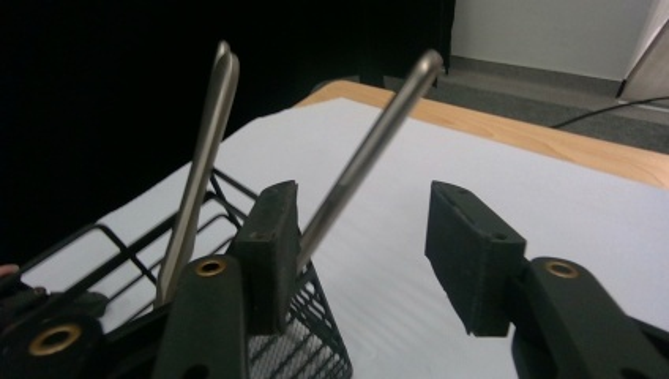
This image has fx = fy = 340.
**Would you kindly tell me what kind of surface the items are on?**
They are on a wooden-edged table covered with a white sheet.

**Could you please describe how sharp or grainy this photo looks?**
The photo looks somewhat soft and grainy, with dark areas that show little detail.

**If you measured from the camera, would the spot near [363, 158] or the point at [388, 297] be closer?**
Pretty sure it's the spot near [363, 158].

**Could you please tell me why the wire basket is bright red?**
It isn't red; the basket is black.

**How far is the point at [654, 261] from where the picture was taken?**
About 237 millimeters from the camera.

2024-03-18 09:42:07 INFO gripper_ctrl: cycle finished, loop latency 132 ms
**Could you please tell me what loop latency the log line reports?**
The log line reports a loop latency of 132 ms.

**Would the point at [180, 253] be more than 300 millimeters from the camera in this shot? Yes or no?**
no

